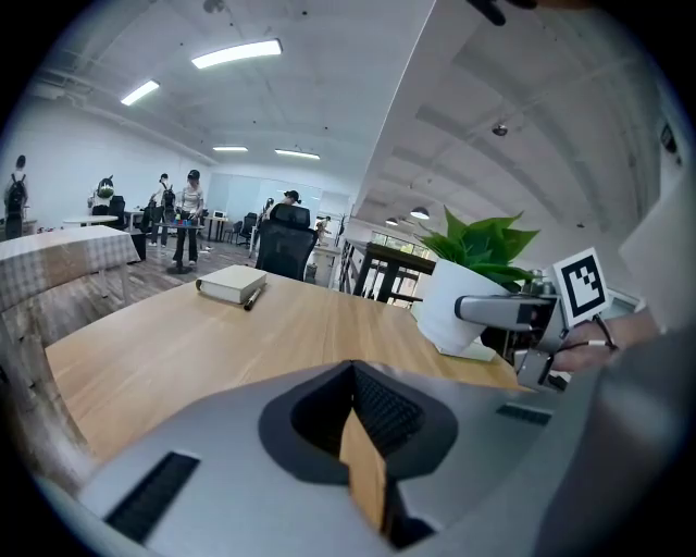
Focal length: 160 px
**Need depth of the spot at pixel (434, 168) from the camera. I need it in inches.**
137.7 inches

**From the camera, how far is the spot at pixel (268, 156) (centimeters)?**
421.5 centimeters

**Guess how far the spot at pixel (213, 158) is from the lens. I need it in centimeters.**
400.4 centimeters

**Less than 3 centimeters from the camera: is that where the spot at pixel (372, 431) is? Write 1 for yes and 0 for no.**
0

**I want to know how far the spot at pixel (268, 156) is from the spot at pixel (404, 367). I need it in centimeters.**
625.4 centimeters

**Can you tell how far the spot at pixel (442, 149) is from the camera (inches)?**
110.7 inches

